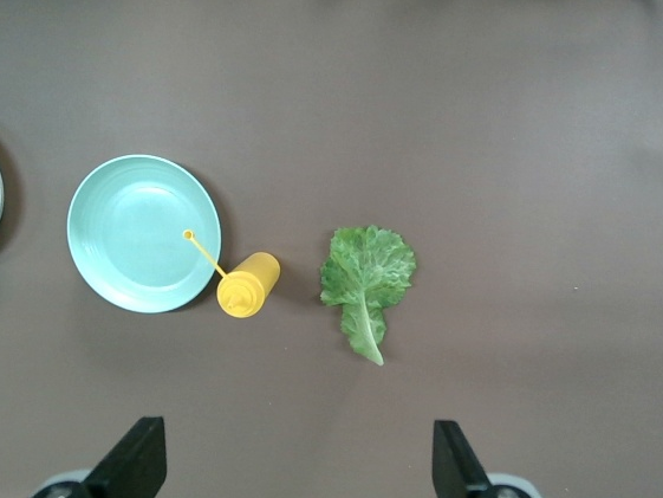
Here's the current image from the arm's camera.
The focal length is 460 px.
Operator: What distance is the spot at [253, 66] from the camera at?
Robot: 56.2 centimetres
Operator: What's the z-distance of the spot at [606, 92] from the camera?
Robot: 54.1 centimetres
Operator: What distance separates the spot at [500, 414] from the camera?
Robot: 59.9 centimetres
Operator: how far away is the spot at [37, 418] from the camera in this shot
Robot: 64.2 centimetres
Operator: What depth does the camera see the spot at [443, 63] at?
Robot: 54.8 centimetres
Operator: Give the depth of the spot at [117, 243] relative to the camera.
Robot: 59.4 centimetres
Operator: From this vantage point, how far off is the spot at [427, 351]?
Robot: 59.4 centimetres
